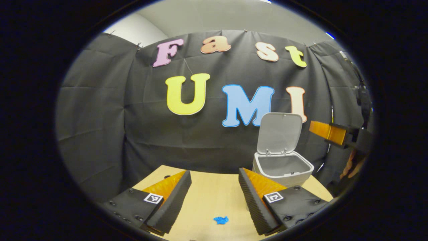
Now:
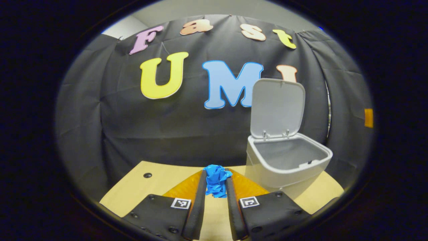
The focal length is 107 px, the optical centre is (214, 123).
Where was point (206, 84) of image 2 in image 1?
[224, 106]
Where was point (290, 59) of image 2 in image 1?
[299, 79]
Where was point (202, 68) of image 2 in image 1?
[222, 91]
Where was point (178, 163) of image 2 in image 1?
[195, 168]
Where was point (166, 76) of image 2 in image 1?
[190, 95]
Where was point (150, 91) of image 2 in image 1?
[176, 107]
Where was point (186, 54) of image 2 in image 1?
[208, 76]
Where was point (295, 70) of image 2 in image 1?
[303, 91]
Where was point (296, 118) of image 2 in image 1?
[293, 141]
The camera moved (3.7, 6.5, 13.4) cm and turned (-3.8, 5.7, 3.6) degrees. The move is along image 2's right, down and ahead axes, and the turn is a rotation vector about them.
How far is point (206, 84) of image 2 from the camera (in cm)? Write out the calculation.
Same point in image 1: (224, 106)
Lens distortion: too large to triangulate
Depth ≈ 56.3 cm
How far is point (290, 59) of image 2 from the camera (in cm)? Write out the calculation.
Same point in image 1: (299, 79)
Lens distortion: too large to triangulate
Depth ≈ 51.4 cm
